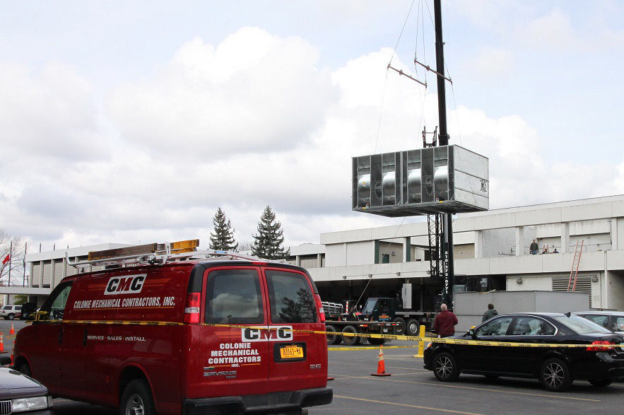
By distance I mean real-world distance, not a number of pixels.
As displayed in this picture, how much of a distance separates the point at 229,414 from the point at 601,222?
48.0 meters

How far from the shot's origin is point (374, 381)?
14734mm

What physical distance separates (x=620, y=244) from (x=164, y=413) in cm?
4165

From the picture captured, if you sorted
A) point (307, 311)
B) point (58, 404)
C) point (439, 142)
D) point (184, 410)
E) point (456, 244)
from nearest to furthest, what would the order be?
1. point (184, 410)
2. point (307, 311)
3. point (58, 404)
4. point (439, 142)
5. point (456, 244)

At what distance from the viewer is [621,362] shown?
12547 millimetres

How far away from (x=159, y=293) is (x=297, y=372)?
1898 mm

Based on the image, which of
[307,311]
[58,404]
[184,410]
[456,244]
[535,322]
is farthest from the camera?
[456,244]

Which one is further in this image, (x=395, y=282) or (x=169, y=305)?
(x=395, y=282)

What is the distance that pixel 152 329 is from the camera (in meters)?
7.90

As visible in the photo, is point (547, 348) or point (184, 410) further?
point (547, 348)

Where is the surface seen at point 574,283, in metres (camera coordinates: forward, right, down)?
(41.09, 15.85, 4.56)

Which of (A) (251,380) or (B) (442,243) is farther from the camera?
(B) (442,243)

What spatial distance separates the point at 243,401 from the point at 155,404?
1006 millimetres

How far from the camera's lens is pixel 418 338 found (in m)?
18.0

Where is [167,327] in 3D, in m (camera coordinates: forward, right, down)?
(7.70, -1.63, 1.36)

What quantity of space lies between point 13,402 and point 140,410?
4.77ft

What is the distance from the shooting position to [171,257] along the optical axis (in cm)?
849

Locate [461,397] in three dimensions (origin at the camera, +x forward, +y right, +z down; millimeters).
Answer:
(12297, 2691, 3430)

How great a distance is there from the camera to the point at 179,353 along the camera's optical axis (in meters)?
7.43

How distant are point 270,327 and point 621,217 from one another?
4065 cm

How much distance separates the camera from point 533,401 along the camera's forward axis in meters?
11.9

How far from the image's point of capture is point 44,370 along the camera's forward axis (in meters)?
9.79

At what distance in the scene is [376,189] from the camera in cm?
3453
